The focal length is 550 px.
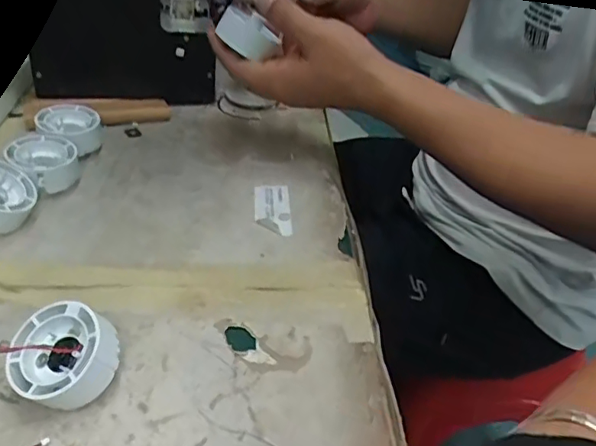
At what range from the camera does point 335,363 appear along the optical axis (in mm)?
338

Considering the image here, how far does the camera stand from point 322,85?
1.531 feet

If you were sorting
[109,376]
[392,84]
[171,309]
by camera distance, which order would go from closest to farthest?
[109,376] → [171,309] → [392,84]

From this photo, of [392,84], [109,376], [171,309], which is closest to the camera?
[109,376]

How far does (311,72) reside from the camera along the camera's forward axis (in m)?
0.460

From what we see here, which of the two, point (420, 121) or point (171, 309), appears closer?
point (171, 309)

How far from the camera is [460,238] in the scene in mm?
628

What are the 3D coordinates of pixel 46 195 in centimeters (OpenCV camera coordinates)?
(-20.5, -2.2, 44.5)

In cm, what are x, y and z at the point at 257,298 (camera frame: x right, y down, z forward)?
(-2.8, 5.1, 37.3)

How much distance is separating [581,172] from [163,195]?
343mm

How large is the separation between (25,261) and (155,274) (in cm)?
9.1

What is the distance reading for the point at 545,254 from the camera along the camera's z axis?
582 mm

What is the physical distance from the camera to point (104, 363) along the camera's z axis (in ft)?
0.972

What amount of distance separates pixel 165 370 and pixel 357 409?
11.4cm

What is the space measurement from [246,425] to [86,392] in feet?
0.286

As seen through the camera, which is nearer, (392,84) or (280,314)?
(280,314)

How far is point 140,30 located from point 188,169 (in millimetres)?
213

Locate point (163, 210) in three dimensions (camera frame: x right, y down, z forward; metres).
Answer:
(-0.111, -0.010, 0.451)

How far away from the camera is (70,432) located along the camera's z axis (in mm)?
286

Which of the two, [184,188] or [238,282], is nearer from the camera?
[238,282]

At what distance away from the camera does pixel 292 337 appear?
0.351 m

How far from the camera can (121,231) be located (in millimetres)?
427

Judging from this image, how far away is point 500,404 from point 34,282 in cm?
65.8
